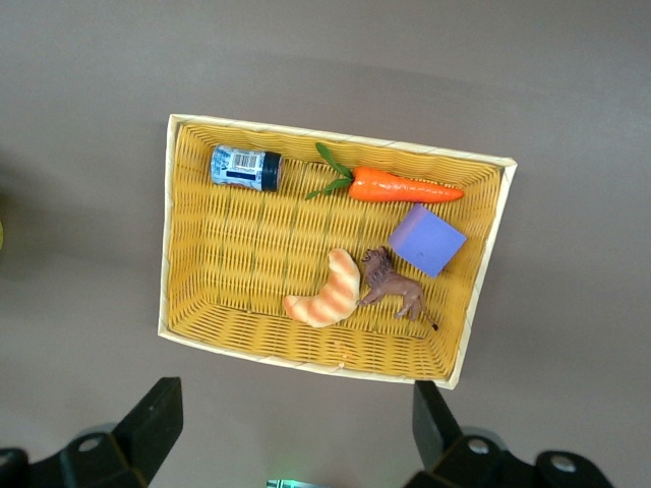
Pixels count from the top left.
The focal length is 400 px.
Question: Could you tell me the width of the yellow basket?
[A] 0.381 m
[B] 0.087 m
[C] 0.042 m
[D] 0.183 m
Answer: [A] 0.381 m

Question: How much distance separates the camera from the yellow basket?
[A] 0.533 m
[B] 0.308 m
Answer: [A] 0.533 m

